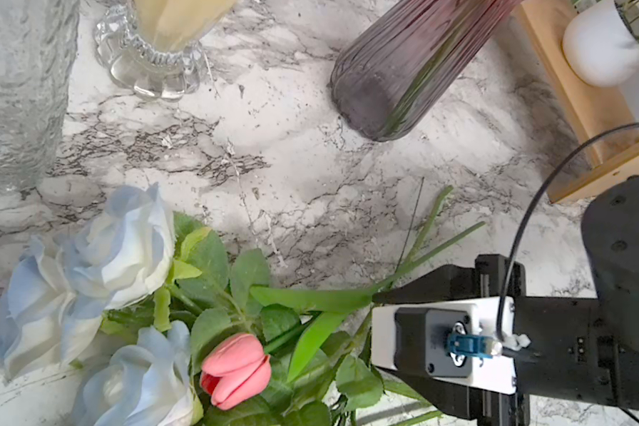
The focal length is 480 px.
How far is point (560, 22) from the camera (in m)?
0.632
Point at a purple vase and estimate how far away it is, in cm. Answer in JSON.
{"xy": [396, 69], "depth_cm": 41.3}
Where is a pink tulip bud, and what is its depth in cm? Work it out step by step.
Pixel: (234, 378)
Edge pixels: (203, 389), (264, 353)
Apparent span = sqrt((264 - 203)^2 + (389 - 353)^2) = 71 px
True span: about 3.8 cm
Distance = focal length * true span / apparent span = 480 * 3.8 / 71 = 25.7 cm
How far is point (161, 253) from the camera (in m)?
0.250
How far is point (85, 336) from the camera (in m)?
0.253
